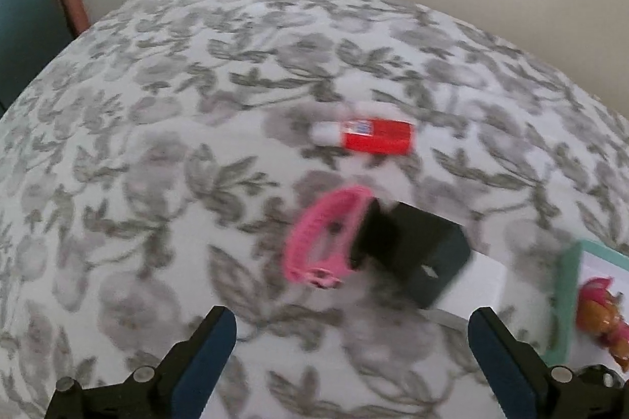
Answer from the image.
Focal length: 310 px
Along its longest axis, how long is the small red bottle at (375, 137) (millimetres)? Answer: 73 millimetres.
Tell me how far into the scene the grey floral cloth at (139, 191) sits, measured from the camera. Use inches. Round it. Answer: 8 inches.
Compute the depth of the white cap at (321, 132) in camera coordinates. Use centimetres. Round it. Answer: 22 centimetres.
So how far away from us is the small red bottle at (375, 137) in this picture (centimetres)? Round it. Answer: 21 centimetres.
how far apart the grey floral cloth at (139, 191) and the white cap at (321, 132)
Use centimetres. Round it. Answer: 15 centimetres.
